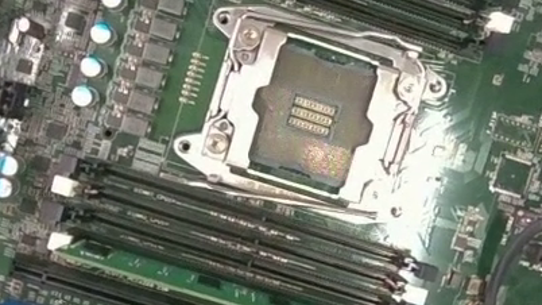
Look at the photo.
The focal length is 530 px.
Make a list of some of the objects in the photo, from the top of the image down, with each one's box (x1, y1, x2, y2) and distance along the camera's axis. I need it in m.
cylindrical capacitor: [16, 16, 46, 40], 0.210 m
cylindrical capacitor: [90, 22, 116, 46], 0.215 m
cylindrical capacitor: [80, 55, 107, 78], 0.216 m
cylindrical capacitor: [71, 85, 98, 108], 0.216 m
black PCIe slot: [80, 161, 402, 266], 0.220 m

